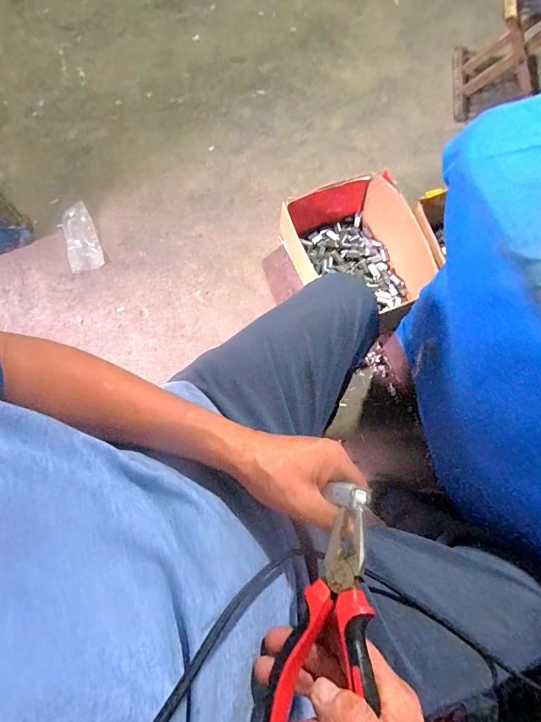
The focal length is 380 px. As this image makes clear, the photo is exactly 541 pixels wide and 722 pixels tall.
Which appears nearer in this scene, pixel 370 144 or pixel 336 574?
pixel 336 574

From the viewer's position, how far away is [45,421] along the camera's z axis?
0.265m

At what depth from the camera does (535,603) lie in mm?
438

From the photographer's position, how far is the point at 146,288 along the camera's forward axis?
1.119m

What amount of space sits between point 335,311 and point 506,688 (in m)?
0.840

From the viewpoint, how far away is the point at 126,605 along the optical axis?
23.8cm

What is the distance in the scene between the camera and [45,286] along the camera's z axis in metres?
1.106

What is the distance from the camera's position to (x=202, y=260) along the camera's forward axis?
1.158 meters

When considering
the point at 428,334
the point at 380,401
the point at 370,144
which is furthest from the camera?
the point at 370,144

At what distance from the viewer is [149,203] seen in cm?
122.2

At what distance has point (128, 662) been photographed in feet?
0.731

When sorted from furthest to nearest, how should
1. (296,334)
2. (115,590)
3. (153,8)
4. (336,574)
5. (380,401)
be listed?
1. (153,8)
2. (380,401)
3. (296,334)
4. (336,574)
5. (115,590)

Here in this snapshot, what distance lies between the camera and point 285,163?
1.297m

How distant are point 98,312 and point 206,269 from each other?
333 millimetres

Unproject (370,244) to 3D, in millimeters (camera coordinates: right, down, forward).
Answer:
(289, -335, 1107)

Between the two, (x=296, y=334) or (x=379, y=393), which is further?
(x=379, y=393)

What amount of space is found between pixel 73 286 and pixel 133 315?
0.198 m

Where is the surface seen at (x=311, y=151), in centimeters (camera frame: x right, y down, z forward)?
(14.1, -71.7, 131.5)

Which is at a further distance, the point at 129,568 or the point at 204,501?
the point at 204,501

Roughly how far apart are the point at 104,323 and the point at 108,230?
0.312 metres

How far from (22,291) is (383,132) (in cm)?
122.8

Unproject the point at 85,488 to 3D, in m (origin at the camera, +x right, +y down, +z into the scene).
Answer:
(-0.123, 0.085, 0.255)

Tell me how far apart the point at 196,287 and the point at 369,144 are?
77.5 cm
